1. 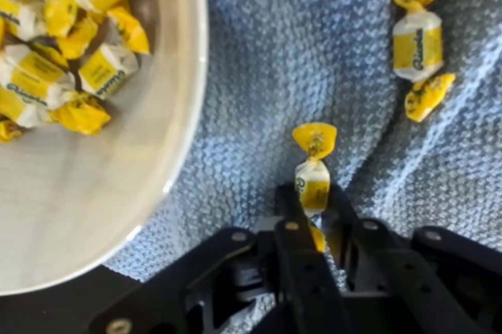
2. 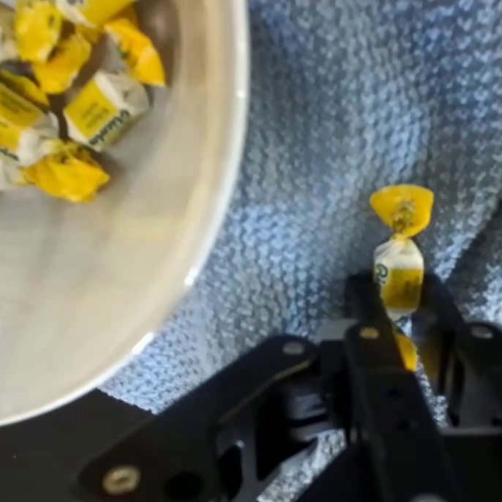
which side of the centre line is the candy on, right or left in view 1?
left
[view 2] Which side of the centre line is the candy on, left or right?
left
